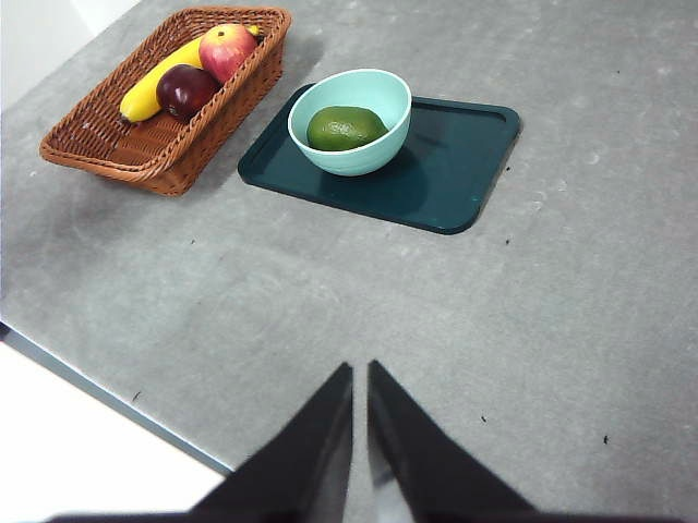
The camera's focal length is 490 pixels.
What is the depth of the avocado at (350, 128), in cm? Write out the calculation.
Physical size: about 7.6 cm
Edge pixels: (308, 128), (386, 128)
Apparent size = 386 - 308 = 78 px
Depth = focal length * physical size / apparent size = 490 * 7.6 / 78 = 47.7 cm
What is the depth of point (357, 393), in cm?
36.0
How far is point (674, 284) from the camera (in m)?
0.36
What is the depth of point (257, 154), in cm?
54.6
